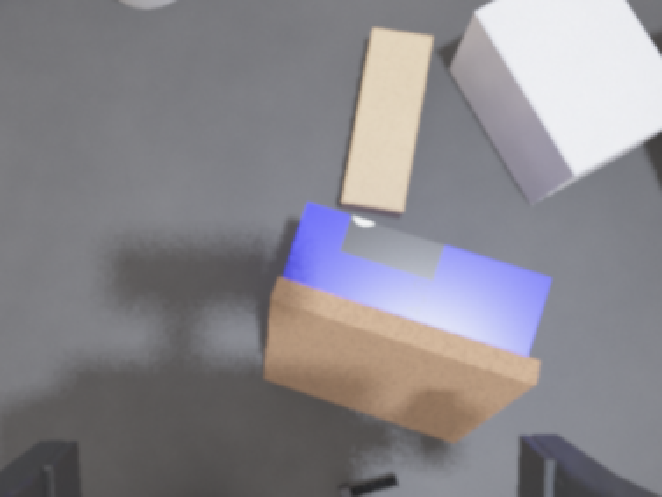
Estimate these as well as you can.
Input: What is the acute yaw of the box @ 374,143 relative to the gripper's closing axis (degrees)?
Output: around 79°
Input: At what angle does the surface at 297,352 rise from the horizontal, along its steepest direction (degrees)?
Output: around 67°
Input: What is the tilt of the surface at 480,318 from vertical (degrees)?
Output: around 90°
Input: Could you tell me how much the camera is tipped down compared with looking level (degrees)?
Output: around 81°
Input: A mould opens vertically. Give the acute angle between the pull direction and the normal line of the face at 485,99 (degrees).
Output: around 90°
